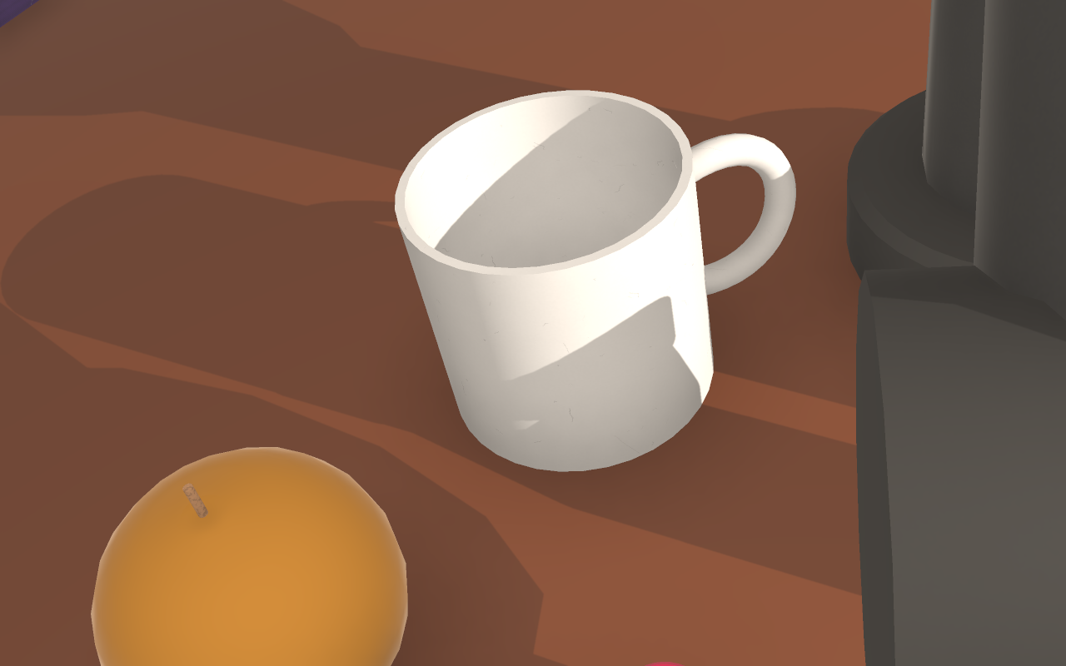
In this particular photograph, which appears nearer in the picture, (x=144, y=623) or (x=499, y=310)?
(x=144, y=623)

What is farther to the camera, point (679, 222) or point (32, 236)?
point (32, 236)

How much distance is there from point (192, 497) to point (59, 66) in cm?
44.1

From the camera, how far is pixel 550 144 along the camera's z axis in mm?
390

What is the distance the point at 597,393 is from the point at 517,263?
3.38 inches

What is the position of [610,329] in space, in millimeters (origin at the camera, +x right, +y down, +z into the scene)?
(22, -1, 333)

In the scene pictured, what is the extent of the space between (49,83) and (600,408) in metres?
0.420

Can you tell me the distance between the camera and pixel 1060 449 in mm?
148

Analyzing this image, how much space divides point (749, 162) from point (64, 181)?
34.4 cm

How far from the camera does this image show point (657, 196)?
0.384m

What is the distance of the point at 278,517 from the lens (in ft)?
0.937

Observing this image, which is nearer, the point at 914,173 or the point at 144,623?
the point at 144,623

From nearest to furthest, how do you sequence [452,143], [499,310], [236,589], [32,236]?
[236,589], [499,310], [452,143], [32,236]

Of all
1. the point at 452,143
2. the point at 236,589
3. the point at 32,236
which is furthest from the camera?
the point at 32,236

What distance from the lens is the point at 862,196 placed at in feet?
1.285

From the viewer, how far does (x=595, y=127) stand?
381mm

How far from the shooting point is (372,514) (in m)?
0.306

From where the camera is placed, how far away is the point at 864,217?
38.7 cm

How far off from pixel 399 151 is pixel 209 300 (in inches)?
4.35

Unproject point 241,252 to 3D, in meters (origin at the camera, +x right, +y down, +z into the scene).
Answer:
(-0.121, -0.033, 0.488)

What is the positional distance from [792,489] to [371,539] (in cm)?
13.0

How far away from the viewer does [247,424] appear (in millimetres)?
414

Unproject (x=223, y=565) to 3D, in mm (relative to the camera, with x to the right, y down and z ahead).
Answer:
(-73, 55, 277)
